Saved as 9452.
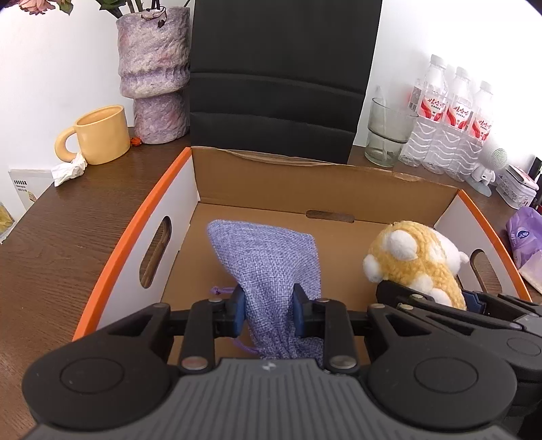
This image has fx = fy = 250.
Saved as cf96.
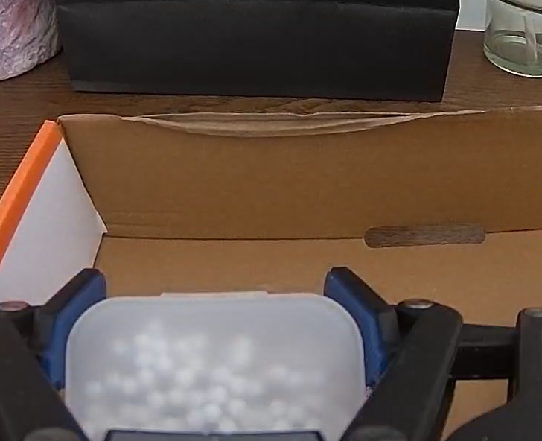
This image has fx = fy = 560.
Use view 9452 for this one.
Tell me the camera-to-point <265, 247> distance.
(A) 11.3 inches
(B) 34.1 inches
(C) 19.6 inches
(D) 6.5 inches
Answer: D
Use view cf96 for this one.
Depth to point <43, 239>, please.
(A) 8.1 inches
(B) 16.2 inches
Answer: A
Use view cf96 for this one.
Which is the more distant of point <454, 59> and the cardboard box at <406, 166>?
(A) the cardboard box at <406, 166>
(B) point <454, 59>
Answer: B
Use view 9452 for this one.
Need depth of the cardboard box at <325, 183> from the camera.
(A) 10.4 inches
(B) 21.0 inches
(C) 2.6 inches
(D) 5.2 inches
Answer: A
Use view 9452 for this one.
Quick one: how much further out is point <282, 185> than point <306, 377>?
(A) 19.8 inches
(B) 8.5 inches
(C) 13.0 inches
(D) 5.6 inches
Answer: B
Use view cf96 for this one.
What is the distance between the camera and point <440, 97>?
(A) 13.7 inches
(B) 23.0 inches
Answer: A
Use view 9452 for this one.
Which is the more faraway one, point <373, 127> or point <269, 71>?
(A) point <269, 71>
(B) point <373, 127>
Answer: B
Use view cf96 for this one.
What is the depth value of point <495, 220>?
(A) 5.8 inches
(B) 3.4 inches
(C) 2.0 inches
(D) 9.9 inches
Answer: D
